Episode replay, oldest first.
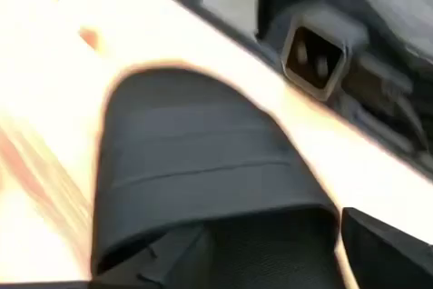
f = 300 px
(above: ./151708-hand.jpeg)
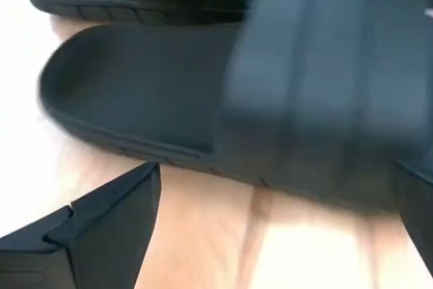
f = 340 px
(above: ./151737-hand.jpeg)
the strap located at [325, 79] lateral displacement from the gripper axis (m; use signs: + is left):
-0.02
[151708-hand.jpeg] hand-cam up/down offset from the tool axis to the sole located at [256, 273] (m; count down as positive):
0.03
